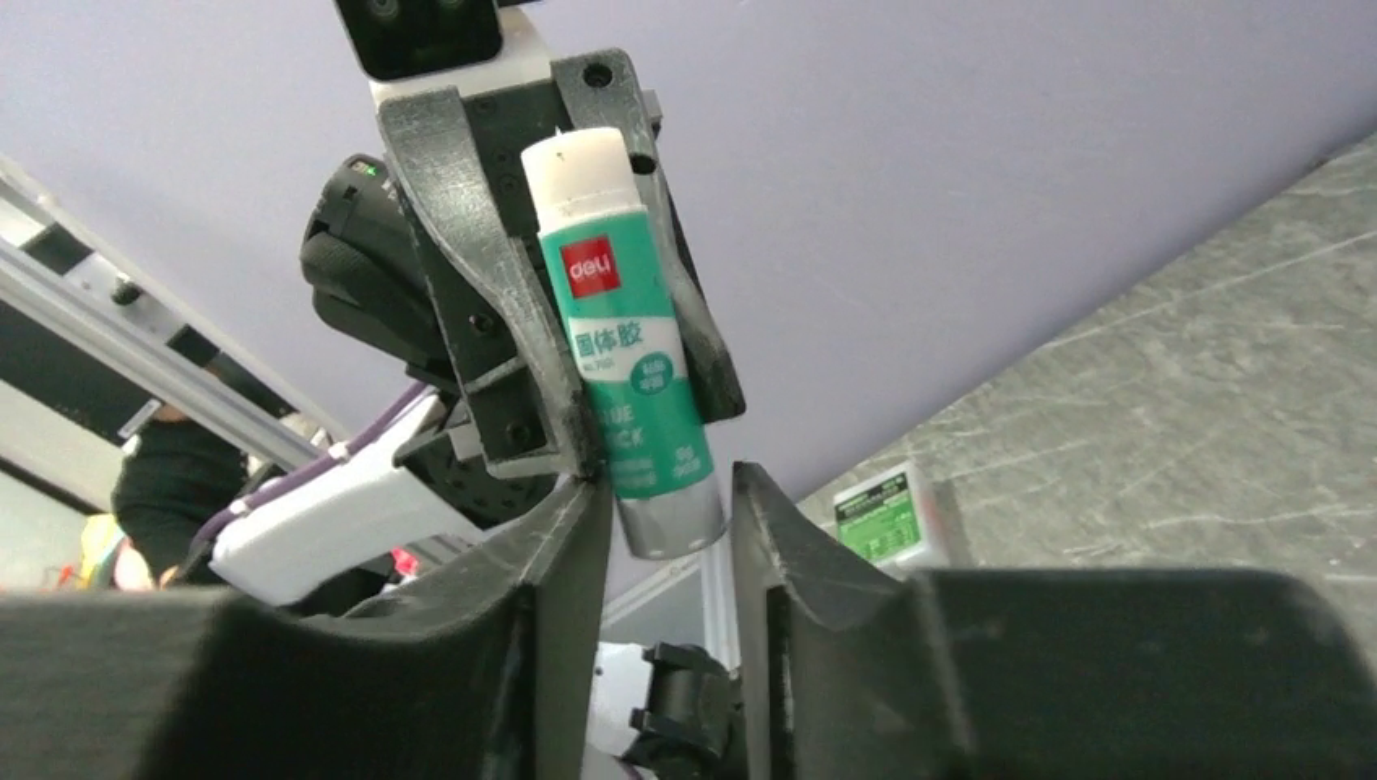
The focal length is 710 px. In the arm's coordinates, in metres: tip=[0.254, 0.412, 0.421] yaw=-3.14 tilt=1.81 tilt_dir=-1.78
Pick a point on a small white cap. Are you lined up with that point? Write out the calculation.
Small white cap: pixel (580, 179)
Spot straight below the gripper: (674, 475)
Offset right in the picture: about 0.029 m (measured parallel to the ground, though from here the point appears left of the landing spot)
Offset up in the picture: about 0.001 m
Picture right, in the arm's axes = (cos(yaw), sin(yaw)) = (cos(-3.14), sin(-3.14)) = (-1.000, -0.002)
Picture up, in the arm's axes = (-sin(yaw), cos(yaw)) = (0.002, -1.000)
Move = offset right * picture right + offset up * picture up = 0.029 * (-1.000, -0.002) + 0.001 * (0.002, -1.000) = (-0.029, -0.001) m
Target = tip + move = (0.254, 0.412) + (-0.029, -0.001) = (0.225, 0.411) m
Length of the move = sqrt((-0.029)^2 + (-0.001)^2) = 0.029 m
Lined up (within 0.02 m)? 0.029 >= 0.02, so no
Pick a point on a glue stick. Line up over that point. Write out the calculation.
Glue stick: pixel (600, 251)
Spot straight below the gripper: (674, 475)
Offset right in the picture: about 0.026 m (measured parallel to the ground, though from here the point appears left of the landing spot)
Offset up in the picture: about -0.008 m (measured parallel to the ground, though from here the point appears above the landing spot)
Picture right, in the arm's axes = (cos(yaw), sin(yaw)) = (cos(-3.14), sin(-3.14)) = (-1.000, -0.002)
Picture up, in the arm's axes = (-sin(yaw), cos(yaw)) = (0.002, -1.000)
Move = offset right * picture right + offset up * picture up = 0.026 * (-1.000, -0.002) + (-0.008) * (0.002, -1.000) = (-0.026, 0.008) m
Target = tip + move = (0.254, 0.412) + (-0.026, 0.008) = (0.228, 0.420) m
Length of the move = sqrt((-0.026)^2 + 0.008^2) = 0.027 m
Lined up to begin with (within 0.02 m)? 0.027 >= 0.02, so no
